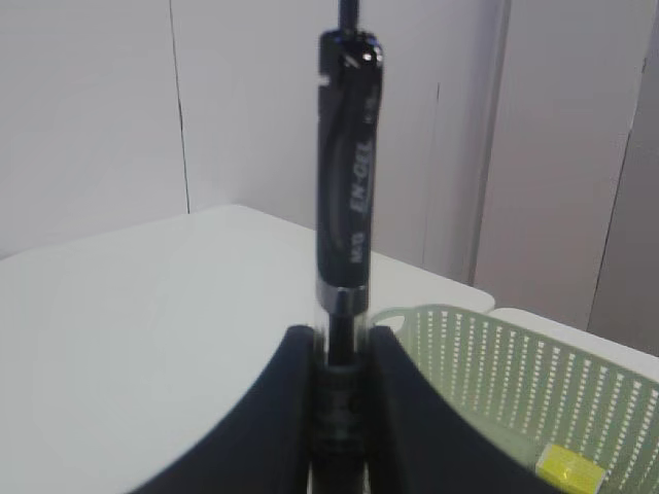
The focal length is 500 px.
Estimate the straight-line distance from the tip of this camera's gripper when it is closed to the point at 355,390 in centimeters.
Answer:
2.0

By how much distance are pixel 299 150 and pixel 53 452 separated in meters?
0.787

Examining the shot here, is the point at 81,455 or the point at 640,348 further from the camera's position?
the point at 640,348

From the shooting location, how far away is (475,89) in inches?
59.01

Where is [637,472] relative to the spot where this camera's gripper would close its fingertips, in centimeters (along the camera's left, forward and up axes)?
(-19.7, 20.9, -12.6)

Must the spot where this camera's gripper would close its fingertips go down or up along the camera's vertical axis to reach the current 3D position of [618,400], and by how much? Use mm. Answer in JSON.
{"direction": "down", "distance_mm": 85}

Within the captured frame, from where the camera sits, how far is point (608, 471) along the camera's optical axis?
34.9 centimetres

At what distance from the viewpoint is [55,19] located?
0.710 metres

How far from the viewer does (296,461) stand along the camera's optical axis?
7.4 centimetres

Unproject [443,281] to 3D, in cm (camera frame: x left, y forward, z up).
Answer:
(-15.3, 68.5, -7.0)

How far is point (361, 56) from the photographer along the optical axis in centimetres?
8.2

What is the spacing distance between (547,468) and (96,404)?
1.177 feet

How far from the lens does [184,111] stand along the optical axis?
0.878m

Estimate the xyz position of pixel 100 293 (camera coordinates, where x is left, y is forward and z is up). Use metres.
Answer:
(0.286, 0.636, -0.080)

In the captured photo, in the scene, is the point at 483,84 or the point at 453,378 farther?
the point at 483,84

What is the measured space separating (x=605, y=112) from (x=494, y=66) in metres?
0.355

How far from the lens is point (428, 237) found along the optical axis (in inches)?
61.19

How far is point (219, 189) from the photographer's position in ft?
3.194

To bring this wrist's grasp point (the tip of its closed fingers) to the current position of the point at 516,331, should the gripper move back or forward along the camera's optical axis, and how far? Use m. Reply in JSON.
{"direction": "forward", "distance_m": 0.278}

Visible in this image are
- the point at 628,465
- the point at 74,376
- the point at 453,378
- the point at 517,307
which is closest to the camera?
the point at 628,465

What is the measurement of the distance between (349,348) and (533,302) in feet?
5.872

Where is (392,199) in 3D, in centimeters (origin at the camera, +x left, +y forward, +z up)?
(-17.0, 136.6, 8.4)

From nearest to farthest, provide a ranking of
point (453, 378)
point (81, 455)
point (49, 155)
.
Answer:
point (81, 455) → point (453, 378) → point (49, 155)

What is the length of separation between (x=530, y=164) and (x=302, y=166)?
860mm

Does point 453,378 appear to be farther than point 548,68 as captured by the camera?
No

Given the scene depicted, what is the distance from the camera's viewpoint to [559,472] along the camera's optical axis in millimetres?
330

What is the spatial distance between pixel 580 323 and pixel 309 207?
1115 mm
